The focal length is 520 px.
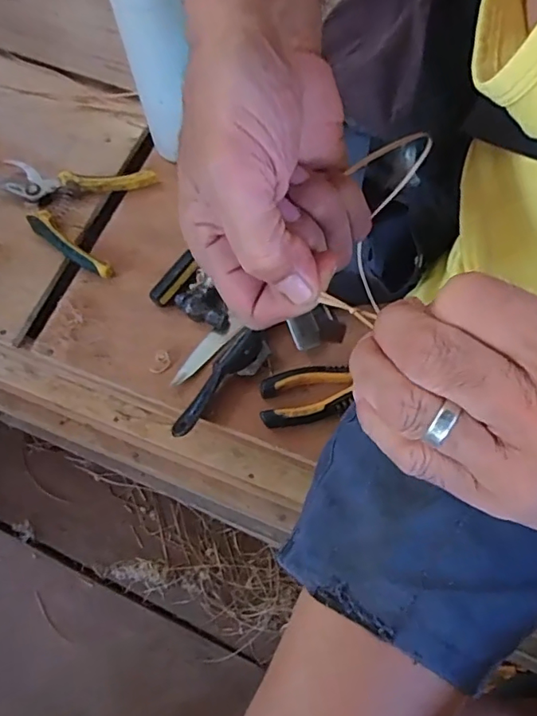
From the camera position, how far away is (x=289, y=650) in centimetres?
33.6

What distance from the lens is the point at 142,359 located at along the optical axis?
527mm

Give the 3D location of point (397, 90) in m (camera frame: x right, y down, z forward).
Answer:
(0.095, -0.197, 0.395)

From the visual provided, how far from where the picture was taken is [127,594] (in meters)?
0.713

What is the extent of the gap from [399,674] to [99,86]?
0.685m

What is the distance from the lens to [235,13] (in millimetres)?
214

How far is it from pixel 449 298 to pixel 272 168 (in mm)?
86

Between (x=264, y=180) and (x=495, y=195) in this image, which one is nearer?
(x=264, y=180)

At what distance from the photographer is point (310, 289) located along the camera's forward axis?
220mm

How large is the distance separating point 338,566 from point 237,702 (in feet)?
1.460

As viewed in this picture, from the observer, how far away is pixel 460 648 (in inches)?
12.54

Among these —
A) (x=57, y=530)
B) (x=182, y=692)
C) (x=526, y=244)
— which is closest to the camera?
(x=526, y=244)

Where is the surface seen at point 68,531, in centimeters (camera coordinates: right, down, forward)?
(-29.3, 25.5, 75.7)

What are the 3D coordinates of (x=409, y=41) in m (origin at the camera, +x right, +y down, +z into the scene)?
(0.104, -0.233, 0.397)

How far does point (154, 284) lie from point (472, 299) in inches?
16.83

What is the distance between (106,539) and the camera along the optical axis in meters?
0.755

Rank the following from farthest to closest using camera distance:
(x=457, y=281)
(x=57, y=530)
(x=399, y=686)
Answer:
(x=57, y=530) → (x=399, y=686) → (x=457, y=281)

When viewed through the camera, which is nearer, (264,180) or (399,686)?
(264,180)

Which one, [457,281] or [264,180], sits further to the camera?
[264,180]

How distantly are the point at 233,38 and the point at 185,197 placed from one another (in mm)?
62

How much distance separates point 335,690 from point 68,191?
21.49 inches

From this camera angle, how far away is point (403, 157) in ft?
1.397

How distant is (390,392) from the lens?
7.23 inches
